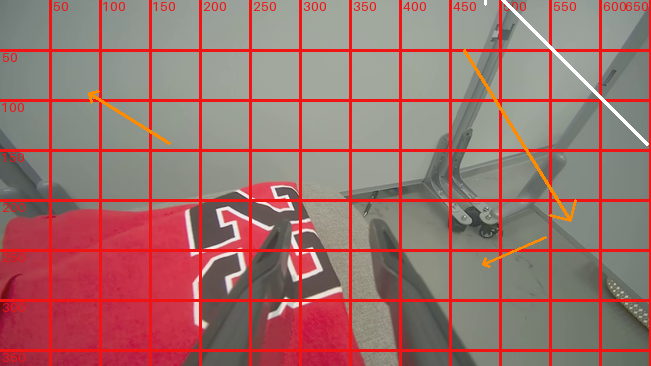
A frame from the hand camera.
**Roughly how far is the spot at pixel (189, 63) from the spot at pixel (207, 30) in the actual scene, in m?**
0.055 m.

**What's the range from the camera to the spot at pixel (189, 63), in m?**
0.380 m.

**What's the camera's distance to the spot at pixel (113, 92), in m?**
0.374 m.

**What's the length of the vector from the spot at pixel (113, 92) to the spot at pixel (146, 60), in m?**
0.074 m.

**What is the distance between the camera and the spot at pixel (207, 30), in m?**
0.363 m.

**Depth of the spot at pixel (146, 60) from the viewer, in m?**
0.360 m.

